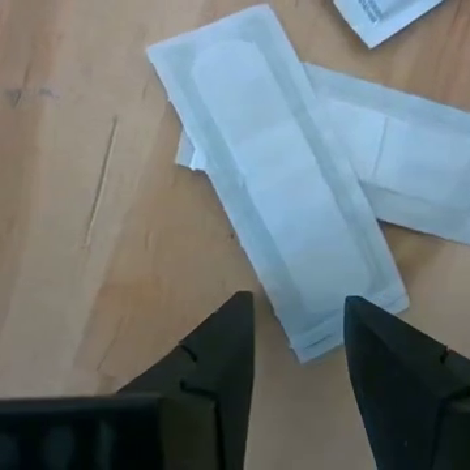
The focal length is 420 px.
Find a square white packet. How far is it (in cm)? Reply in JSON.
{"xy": [251, 110], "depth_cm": 10.7}
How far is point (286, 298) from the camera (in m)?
0.110
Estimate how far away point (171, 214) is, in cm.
10.6
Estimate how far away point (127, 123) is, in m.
0.104
